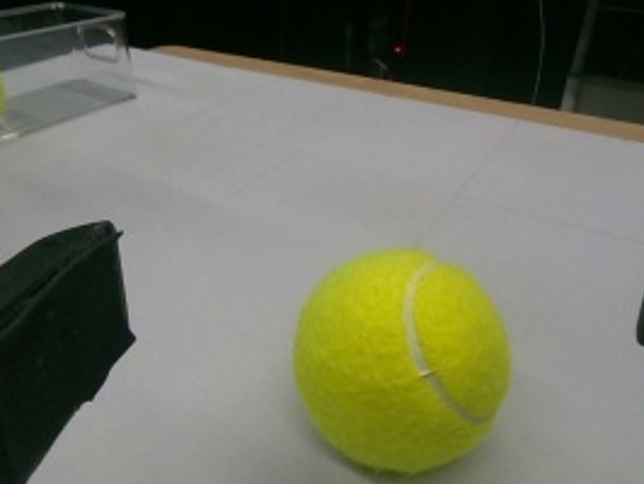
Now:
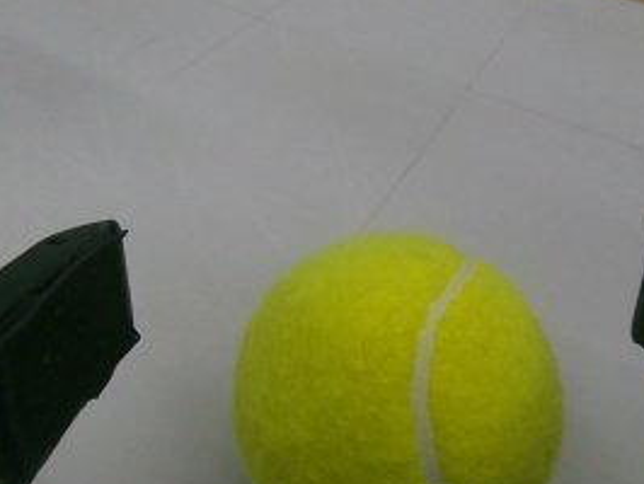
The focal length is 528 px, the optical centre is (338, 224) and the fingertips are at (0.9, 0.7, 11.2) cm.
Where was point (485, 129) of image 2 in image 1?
[471, 221]
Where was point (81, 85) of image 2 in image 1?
[164, 200]
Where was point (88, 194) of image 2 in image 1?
[172, 269]
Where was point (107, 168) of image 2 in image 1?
[186, 252]
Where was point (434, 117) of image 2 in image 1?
[432, 214]
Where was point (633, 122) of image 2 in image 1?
[589, 213]
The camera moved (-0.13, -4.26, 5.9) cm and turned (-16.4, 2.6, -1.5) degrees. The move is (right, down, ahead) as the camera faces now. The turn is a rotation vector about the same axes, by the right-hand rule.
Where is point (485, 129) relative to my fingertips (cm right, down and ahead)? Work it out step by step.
Match in image 1: (471, 221)
Lens distortion: small
With the camera's turn undone = (471, 221) rotated by (16.4, -2.6, 1.5) degrees = (453, 70)
Parallax in y = 70 − 129 = -59 px
Pixels from centre = 70 − 224 = -154 px
Depth = (focal length × move down − pixels from centre × move ahead) ÷ parallax = (528 × (-4.26) − (-154) × 5.9) ÷ (-59) = (-2249.28 − (-908.6)) ÷ (-59) = -1340.68 ÷ (-59) = 22.7 cm
Right of the camera = (x − centre x) × depth ÷ focal length = (485 − 338) × 22.7 ÷ 528 = 6.3 cm
Down from the camera = (y − centre y) × depth ÷ focal length = (129 − 224) × 22.7 ÷ 528 = -4.1 cm
Offset = (right, down, depth) − fingertips = (6.3, -4.1, 22.7) − (0.9, 0.7, 11.2) = (5.4, -4.8, 11.5) cm
Between the fingers? no
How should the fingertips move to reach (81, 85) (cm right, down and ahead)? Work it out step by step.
Match in image 1: (164, 200)
Lens distortion: small
With the camera's turn undone = (164, 200) rotated by (16.4, -2.6, 1.5) degrees = (129, 35)
Parallax in y = 35 − 85 = -50 px
Pixels from centre = 35 − 224 = -189 px
Depth = (focal length × move down − pixels from centre × move ahead) ÷ parallax = (528 × (-4.26) − (-189) × 5.9) ÷ (-50) = (-2249.28 − (-1115.1)) ÷ (-50) = -1134.18 ÷ (-50) = 22.7 cm
Right of the camera = (x − centre x) × depth ÷ focal length = (81 − 338) × 22.7 ÷ 528 = -11.0 cm
Down from the camera = (y − centre y) × depth ÷ focal length = (85 − 224) × 22.7 ÷ 528 = -6.0 cm
Offset = (right, down, depth) − fingertips = (-11.0, -6.0, 22.7) − (0.9, 0.7, 11.2) = (-11.9, -6.7, 11.5) cm
Between the fingers? no
